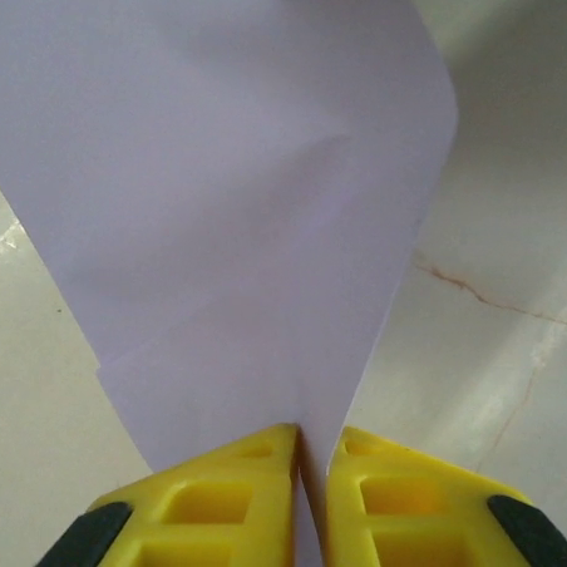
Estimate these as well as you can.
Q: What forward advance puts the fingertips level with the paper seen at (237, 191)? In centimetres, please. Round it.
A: 4 cm
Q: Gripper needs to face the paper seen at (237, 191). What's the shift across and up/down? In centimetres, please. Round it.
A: Left 2 cm / up 4 cm
